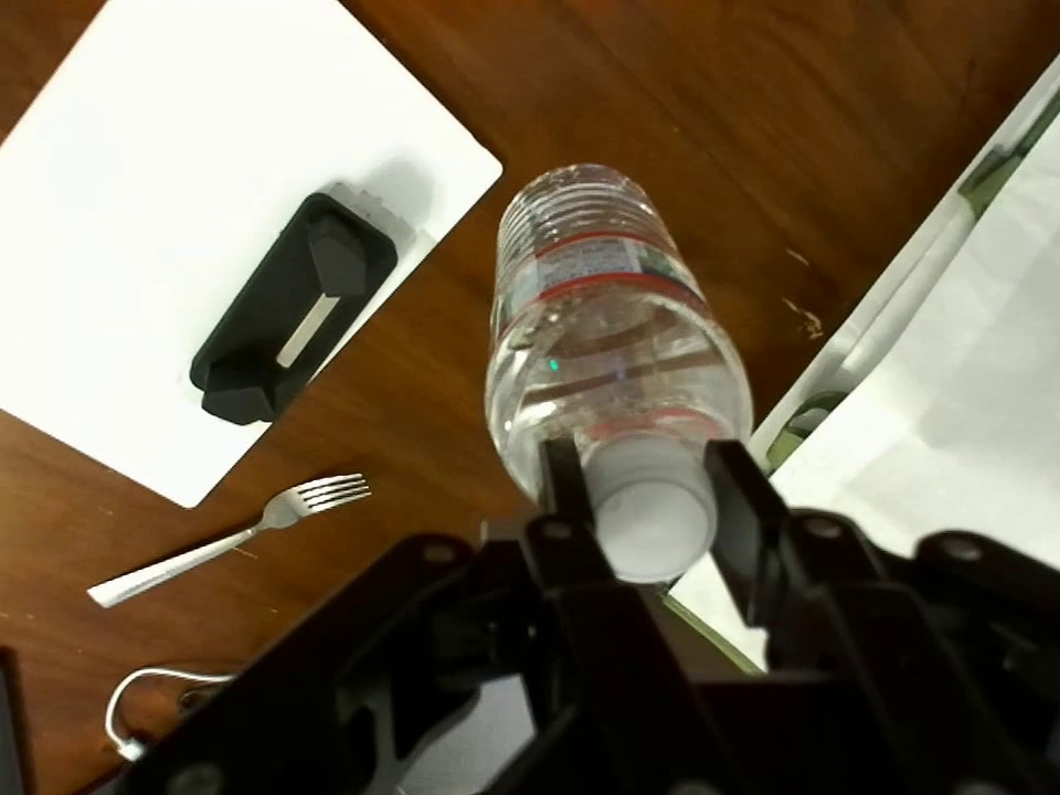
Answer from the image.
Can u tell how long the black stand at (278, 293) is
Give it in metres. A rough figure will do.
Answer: ~0.15 m
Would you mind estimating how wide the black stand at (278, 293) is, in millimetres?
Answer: ~63 mm
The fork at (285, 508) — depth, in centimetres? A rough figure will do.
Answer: ~55 cm
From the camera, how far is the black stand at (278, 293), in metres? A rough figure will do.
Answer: ~0.46 m
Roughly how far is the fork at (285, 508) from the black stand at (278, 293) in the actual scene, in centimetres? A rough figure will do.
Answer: ~16 cm
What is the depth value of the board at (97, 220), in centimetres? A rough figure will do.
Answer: ~43 cm
